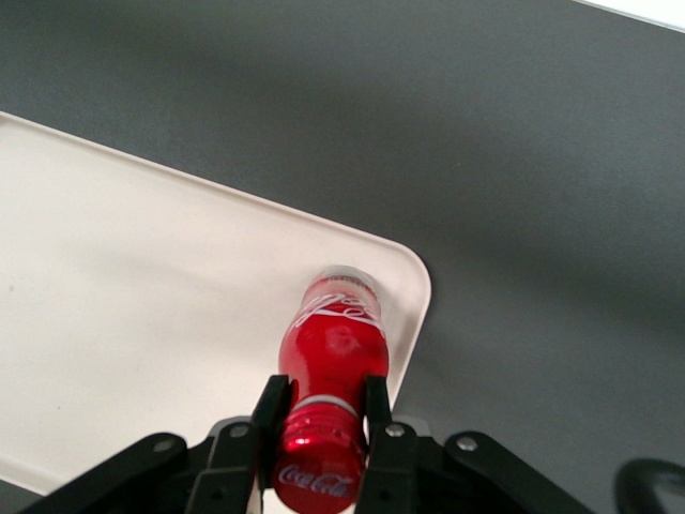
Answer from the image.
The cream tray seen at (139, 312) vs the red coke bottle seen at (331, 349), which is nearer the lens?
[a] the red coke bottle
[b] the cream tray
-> a
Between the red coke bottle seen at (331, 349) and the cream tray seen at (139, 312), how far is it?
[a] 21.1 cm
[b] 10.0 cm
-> a
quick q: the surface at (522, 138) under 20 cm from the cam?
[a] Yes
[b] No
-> b
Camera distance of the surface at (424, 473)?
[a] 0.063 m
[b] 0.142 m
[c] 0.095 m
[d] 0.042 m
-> c
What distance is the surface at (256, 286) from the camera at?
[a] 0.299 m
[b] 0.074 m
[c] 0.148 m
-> a
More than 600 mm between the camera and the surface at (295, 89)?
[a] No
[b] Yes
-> a
